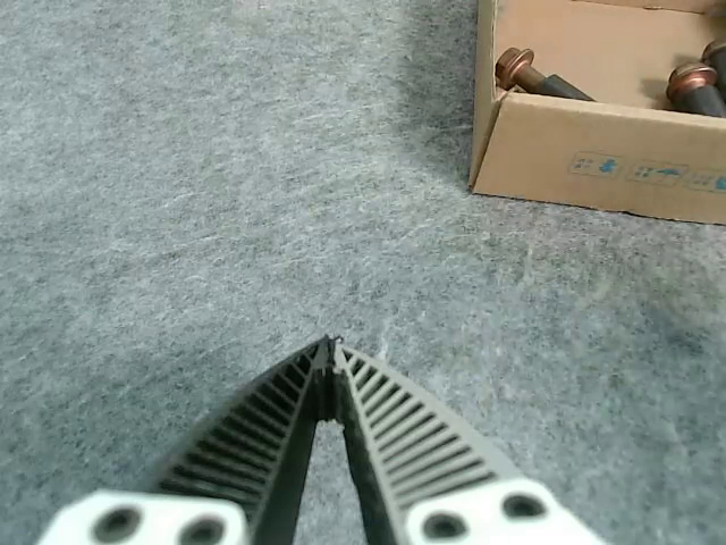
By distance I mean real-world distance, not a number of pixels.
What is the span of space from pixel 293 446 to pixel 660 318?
0.511ft

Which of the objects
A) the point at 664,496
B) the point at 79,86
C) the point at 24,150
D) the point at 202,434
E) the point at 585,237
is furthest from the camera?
the point at 79,86

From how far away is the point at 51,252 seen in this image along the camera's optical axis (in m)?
0.208

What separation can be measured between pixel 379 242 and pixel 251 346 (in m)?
0.066

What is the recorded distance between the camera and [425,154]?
0.762 ft

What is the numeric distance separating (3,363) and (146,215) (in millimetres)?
76

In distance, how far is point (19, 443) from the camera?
170mm

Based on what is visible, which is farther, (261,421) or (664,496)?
(664,496)

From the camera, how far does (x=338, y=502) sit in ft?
0.528

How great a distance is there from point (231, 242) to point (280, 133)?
62 millimetres

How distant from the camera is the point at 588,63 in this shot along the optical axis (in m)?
0.256

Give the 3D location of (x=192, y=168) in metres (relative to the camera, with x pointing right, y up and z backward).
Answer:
(-0.076, 0.046, -0.229)

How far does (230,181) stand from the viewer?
0.225 metres

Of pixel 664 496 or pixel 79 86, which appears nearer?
pixel 664 496

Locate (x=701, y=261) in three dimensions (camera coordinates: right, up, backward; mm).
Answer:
(134, 4, -202)

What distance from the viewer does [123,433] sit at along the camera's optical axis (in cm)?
17.2

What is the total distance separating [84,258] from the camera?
0.206 metres

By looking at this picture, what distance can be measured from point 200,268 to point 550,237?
14.2 centimetres

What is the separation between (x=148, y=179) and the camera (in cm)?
22.6

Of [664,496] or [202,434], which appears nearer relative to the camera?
[202,434]

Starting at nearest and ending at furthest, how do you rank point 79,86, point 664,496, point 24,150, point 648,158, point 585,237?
1. point 664,496
2. point 648,158
3. point 585,237
4. point 24,150
5. point 79,86

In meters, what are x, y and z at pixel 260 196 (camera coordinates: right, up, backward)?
(-0.044, 0.033, -0.221)

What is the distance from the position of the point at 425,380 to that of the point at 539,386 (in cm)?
3.9
